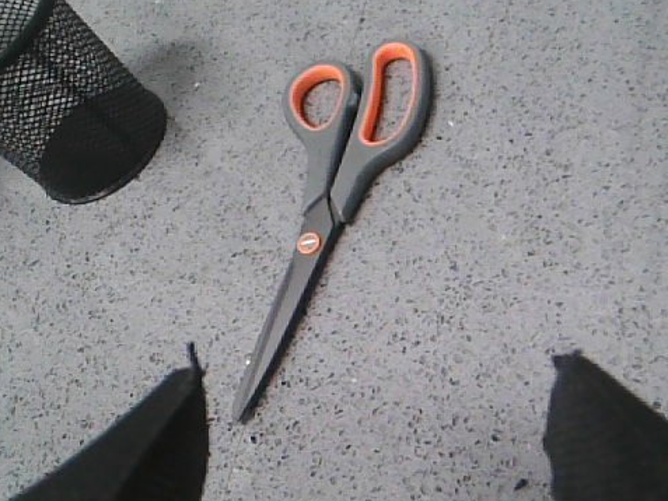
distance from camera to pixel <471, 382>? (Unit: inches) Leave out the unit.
10.1
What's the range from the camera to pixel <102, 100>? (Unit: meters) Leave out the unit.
0.358
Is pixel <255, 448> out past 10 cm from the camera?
yes
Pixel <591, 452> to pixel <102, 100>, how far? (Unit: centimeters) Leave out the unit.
32.2
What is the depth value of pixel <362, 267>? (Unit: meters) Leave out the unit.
0.300
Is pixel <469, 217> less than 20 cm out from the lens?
no
